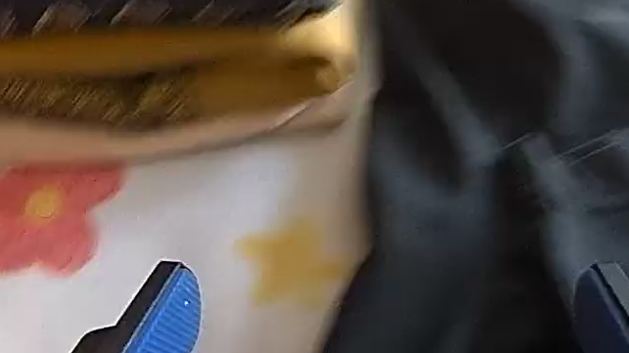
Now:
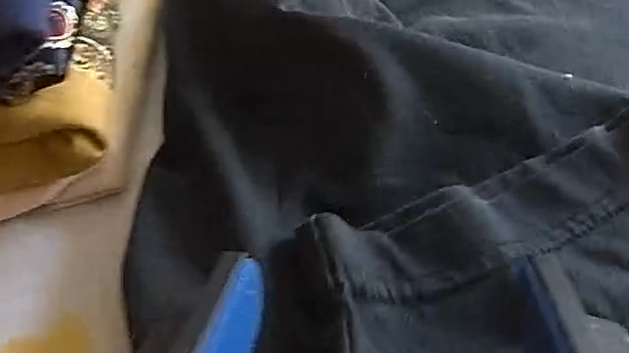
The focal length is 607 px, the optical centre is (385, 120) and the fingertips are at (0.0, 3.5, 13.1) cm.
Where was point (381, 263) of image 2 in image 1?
[568, 184]
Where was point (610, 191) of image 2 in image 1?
out of view
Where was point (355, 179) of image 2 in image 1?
[541, 122]
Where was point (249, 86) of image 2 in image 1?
[456, 48]
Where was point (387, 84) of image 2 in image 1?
[560, 52]
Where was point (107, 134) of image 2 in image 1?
[342, 70]
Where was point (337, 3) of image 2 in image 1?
out of view
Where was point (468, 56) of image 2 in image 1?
[618, 39]
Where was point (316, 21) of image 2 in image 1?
out of view
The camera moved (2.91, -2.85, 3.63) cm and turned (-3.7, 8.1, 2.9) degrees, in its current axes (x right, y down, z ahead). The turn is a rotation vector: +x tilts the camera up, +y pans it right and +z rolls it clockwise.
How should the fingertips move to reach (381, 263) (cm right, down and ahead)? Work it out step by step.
Same point in image 1: (568, 184)
Lens distortion: small
Corrected for the turn = (568, 184) rotated by (3.7, -8.1, -2.9) degrees = (479, 136)
Disparity in y = 136 - 263 = -127 px
Pixels from centre = 136 - 120 = 16 px
Depth = (focal length * move down - pixels from centre * move ahead) / disparity = (607 * (-2.85) - 16 * 3.63) / (-127) = (-1729.95 - 58.08) / (-127) = -1788.03 / (-127) = 14.1 cm
Right of the camera = (x - centre x) * depth / focal length = (381 - 385) * 14.1 / 607 = -0.1 cm
Down from the camera = (y - centre y) * depth / focal length = (263 - 120) * 14.1 / 607 = 3.3 cm
Offset = (right, down, depth) - fingertips = (-0.1, 3.3, 14.1) - (0.0, 3.5, 13.1) = (-0.1, -0.2, 1.0) cm
If I closed now, would that point be between the fingertips? maybe
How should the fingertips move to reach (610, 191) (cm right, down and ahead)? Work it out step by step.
Same point in image 1: out of view, so can't triangulate
Depth by eye: about 16.2 cm
Right of the camera: about 6.4 cm
Down from the camera: about 2.0 cm
Offset = (right, down, depth) - fingertips = (6.4, 2.0, 16.2) - (0.0, 3.5, 13.1) = (6.4, -1.5, 3.1) cm
If I closed now, would that point be between the fingertips? no
